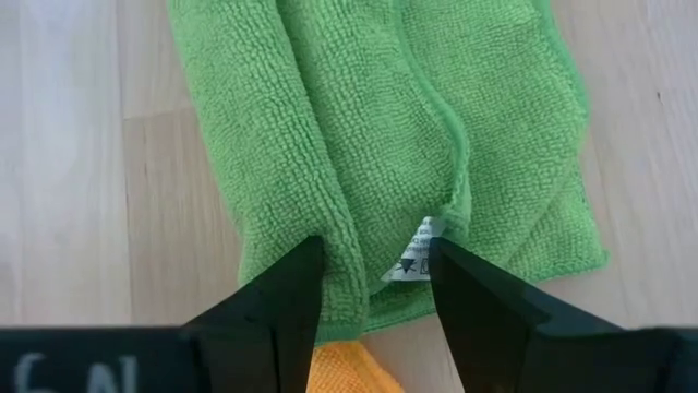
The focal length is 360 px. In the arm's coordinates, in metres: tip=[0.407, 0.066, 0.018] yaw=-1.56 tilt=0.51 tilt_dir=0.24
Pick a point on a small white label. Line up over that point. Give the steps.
Small white label: at (417, 250)
Where the gripper would land: (382, 258)
Gap right in the image ≈ 0.010 m
Gap up in the image ≈ 0.002 m
Image right, in the arm's axes = (cos(yaw), sin(yaw)) = (cos(-1.56), sin(-1.56)) = (0.011, -1.000)
Image up, in the arm's axes = (-sin(yaw), cos(yaw)) = (1.000, 0.011)
Move = gap right · image right + gap up · image up = 0.010 · (0.011, -1.000) + 0.002 · (1.000, 0.011) = (0.002, -0.010) m
Target = tip + move = (0.407, 0.066) + (0.002, -0.010) = (0.409, 0.056) m
Distance to move = √(0.002² + (-0.010)²) = 0.010 m
Already lined up (within 0.02 m)? 0.010 < 0.02, so yes
